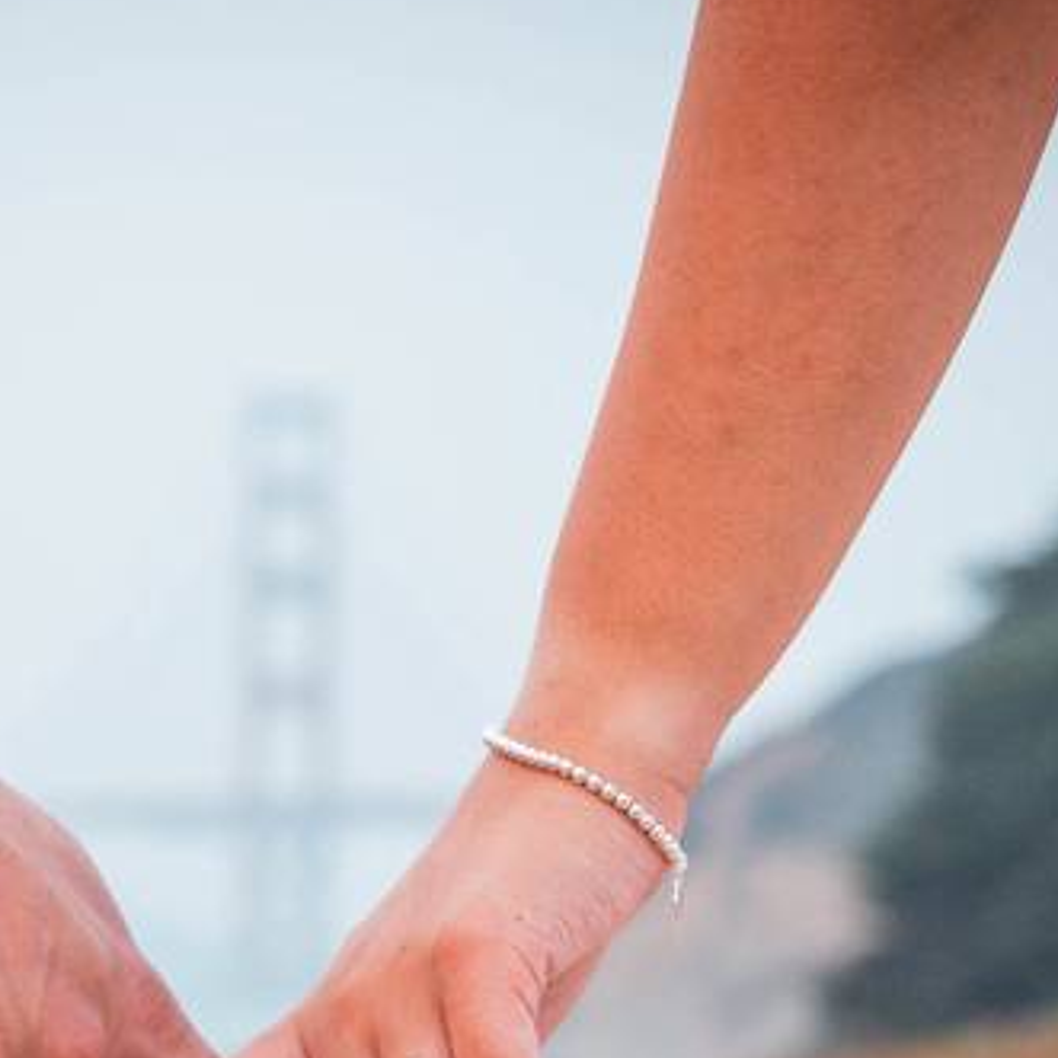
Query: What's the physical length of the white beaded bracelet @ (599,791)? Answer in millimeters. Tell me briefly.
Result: Roughly 60 mm.
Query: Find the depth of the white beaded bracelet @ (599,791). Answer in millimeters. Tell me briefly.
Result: That's 1036 mm.
